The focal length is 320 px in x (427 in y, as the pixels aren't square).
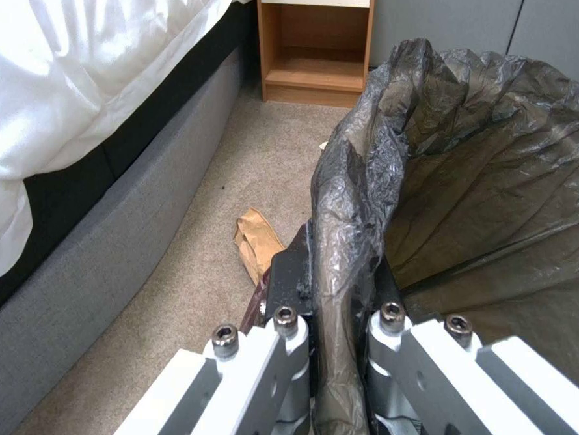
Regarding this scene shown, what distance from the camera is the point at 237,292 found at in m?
0.729

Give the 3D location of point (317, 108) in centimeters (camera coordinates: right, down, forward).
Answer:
(10.9, -32.1, 124.1)

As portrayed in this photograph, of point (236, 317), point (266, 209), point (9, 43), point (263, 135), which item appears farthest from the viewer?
point (263, 135)

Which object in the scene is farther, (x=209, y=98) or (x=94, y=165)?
(x=209, y=98)

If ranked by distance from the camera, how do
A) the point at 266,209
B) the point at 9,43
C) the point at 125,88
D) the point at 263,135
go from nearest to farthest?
the point at 9,43
the point at 125,88
the point at 266,209
the point at 263,135

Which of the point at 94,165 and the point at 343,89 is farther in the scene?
the point at 343,89

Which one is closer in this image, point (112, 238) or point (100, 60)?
point (100, 60)

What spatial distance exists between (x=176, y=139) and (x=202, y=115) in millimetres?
158

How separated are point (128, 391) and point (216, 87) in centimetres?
71.5

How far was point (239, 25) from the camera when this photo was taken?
3.636ft

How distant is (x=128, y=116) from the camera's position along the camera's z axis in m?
0.611

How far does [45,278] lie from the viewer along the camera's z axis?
528 millimetres

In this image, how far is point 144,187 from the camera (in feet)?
2.275

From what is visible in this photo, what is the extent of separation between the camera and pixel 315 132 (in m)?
1.136

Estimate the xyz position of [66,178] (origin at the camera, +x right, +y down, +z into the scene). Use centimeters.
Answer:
(-37.6, -5.0, 53.8)

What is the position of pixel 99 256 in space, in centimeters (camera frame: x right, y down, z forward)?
(-36.4, 5.6, 61.1)

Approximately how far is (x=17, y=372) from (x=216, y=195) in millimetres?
526

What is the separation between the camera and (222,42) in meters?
1.009

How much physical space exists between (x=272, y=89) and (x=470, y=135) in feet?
3.786

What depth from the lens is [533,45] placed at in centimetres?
118.6

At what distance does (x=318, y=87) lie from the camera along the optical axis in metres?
1.222

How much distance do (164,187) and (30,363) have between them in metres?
0.357

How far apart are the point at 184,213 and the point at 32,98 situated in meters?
0.484
